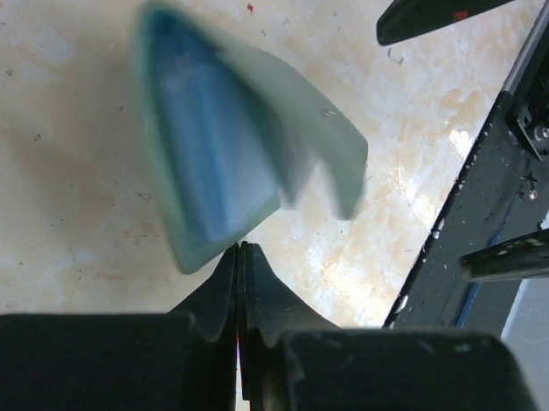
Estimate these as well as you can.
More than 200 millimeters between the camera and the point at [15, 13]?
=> no
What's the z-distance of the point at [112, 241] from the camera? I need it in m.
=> About 0.162 meters from the camera.
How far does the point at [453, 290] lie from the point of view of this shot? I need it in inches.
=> It's 11.6 inches away.
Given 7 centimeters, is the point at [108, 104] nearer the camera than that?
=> no
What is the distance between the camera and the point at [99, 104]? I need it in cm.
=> The depth is 15.7 centimeters.
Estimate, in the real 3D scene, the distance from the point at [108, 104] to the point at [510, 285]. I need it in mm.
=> The distance is about 342 millimeters.
